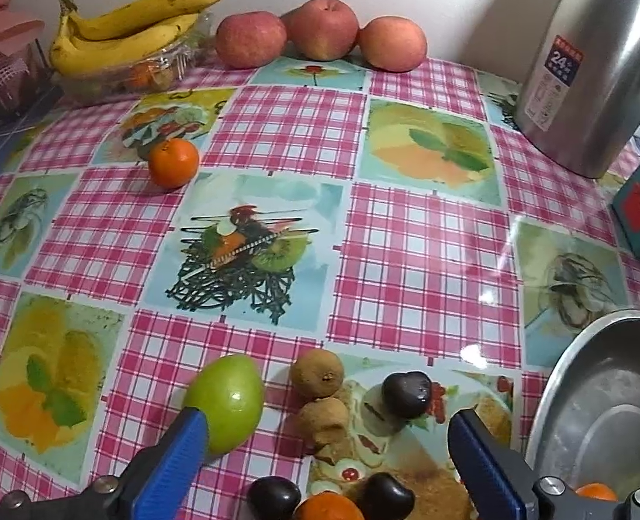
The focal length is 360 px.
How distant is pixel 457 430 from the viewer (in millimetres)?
95

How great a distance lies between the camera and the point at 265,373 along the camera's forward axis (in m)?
0.189

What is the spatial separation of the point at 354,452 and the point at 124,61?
16.36 inches

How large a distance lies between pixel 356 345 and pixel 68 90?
44.2 cm

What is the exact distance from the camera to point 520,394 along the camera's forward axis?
180 mm

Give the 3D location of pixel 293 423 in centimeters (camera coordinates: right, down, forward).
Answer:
(-1.4, 8.6, 17.4)

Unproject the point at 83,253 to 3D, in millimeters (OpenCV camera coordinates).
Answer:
(-180, -12, 232)

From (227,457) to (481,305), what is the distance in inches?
6.93

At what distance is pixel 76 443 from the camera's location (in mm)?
160

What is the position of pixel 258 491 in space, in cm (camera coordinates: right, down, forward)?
(-3.0, 10.7, 14.1)

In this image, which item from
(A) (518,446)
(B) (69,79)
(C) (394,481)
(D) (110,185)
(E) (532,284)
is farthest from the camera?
(B) (69,79)

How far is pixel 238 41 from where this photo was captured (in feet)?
1.068

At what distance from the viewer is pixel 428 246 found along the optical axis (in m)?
0.232

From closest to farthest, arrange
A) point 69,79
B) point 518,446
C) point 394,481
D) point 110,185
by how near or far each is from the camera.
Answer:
point 394,481 → point 518,446 → point 110,185 → point 69,79

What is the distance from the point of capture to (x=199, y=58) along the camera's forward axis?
0.365 meters

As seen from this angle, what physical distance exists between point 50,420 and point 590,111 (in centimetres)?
48.7

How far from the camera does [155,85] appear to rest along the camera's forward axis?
334 millimetres

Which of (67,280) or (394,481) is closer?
(394,481)

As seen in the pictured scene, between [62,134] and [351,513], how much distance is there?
1.455 ft

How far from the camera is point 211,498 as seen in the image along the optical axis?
15.0 centimetres

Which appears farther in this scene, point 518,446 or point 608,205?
point 608,205

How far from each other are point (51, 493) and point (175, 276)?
169 millimetres

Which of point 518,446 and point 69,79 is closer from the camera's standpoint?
point 518,446
